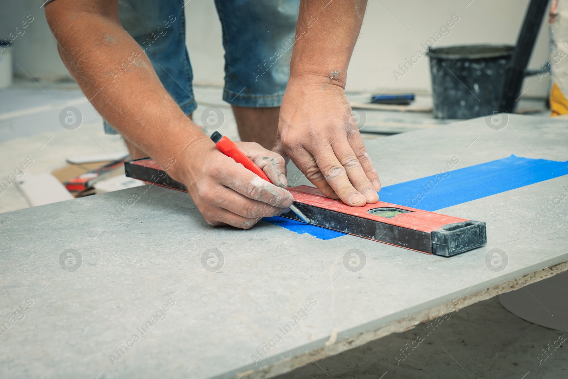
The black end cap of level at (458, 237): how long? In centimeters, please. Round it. approximately 6 centimetres
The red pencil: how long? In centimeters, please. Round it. approximately 16 centimetres
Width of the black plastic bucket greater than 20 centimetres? yep
